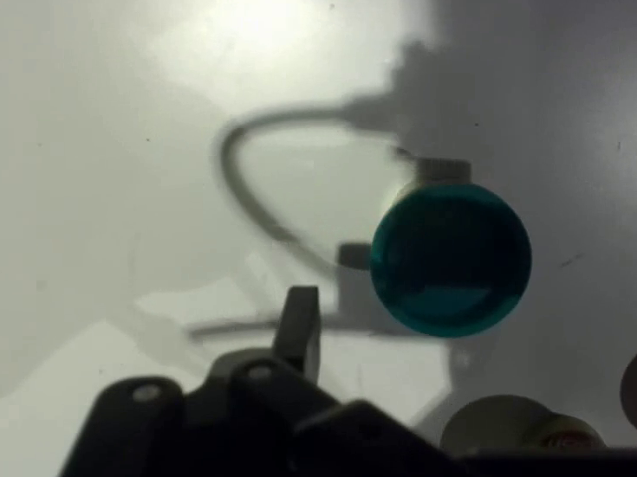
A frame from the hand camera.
**Question:** What distance is the point at (599, 331) from the camera at, in centimetres? Return JSON.
**Answer:** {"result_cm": 25.6}

**Question:** So how much further back is the point at (114, 343) than the point at (407, 60), then, in centimetres? Return JSON.
**Answer:** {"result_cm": 4.5}

**Question:** The point at (507, 208) or the point at (263, 139), farther from camera? Return JSON.
**Answer:** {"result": "point at (263, 139)"}

